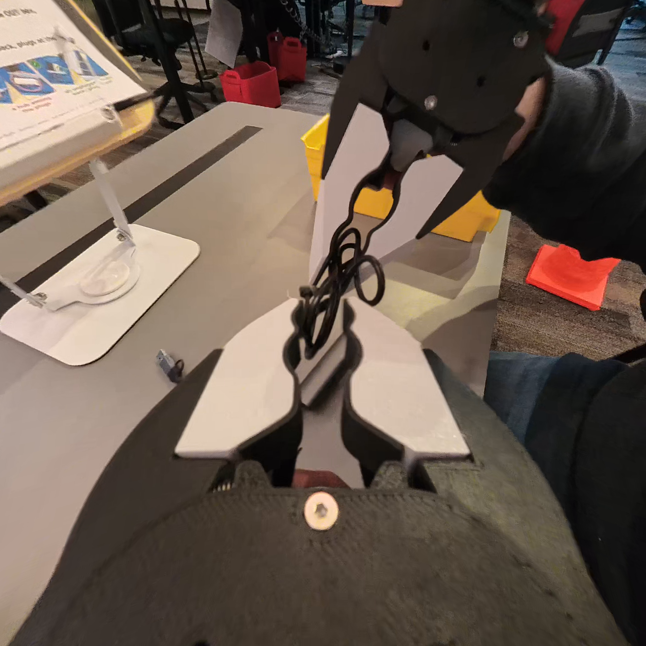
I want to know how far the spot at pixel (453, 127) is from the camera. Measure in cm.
13.6 cm.
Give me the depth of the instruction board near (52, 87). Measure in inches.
9.9 in.
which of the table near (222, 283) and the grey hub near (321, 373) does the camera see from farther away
The table.
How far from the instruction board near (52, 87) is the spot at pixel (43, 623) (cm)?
39.8 cm.
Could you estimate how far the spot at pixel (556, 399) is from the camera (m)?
0.289 m.
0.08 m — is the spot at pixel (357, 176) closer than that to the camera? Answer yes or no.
No.
